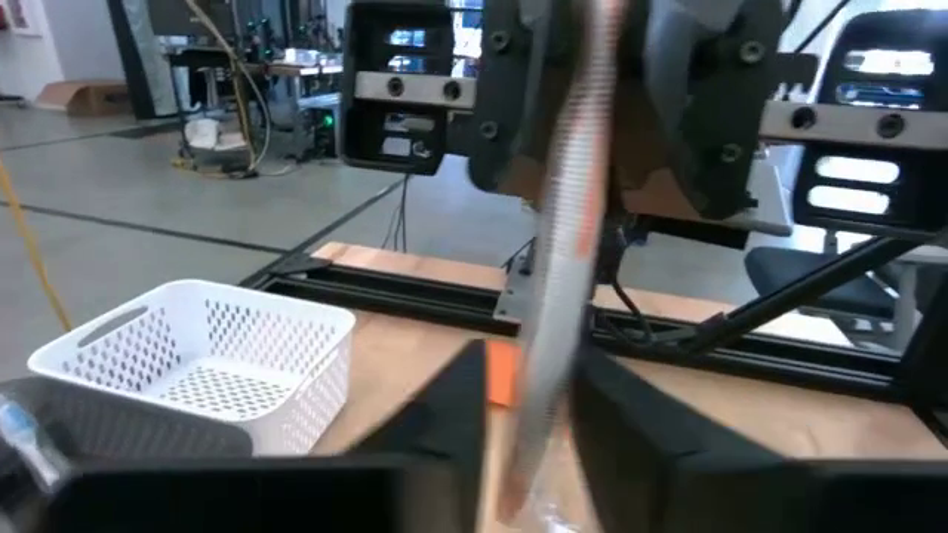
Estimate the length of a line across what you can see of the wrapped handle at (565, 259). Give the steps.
Physical size: about 1.1 cm
Opposite edges: (536, 255), (595, 264)
Size in pixels = sqrt((595 - 536)^2 + (264 - 255)^2) = 60 px
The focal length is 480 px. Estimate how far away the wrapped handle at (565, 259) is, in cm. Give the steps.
Distance = focal length * physical size / size in pixels = 480 * 1.1 / 60 = 8.8 cm
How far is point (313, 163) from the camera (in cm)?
451.4
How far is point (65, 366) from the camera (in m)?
0.353
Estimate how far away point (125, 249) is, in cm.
262.6
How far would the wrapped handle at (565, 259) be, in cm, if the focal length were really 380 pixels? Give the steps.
Distance = focal length * physical size / size in pixels = 380 * 1.1 / 60 = 7.0 cm
